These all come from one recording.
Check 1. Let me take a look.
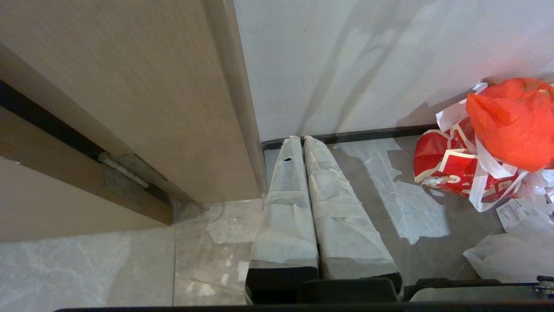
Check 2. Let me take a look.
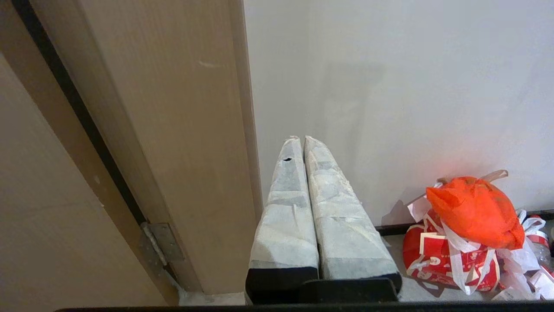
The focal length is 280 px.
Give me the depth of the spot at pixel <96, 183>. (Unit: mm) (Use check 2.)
469mm
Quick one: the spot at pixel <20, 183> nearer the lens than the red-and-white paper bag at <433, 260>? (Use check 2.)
yep
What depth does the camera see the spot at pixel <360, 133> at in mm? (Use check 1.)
839mm
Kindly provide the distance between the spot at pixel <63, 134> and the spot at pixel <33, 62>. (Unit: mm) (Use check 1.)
166mm
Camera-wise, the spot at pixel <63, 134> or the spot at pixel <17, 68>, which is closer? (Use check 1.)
the spot at pixel <17, 68>
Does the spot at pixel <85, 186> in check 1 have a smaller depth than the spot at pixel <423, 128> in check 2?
yep
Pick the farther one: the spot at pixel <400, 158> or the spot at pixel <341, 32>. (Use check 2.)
the spot at pixel <400, 158>
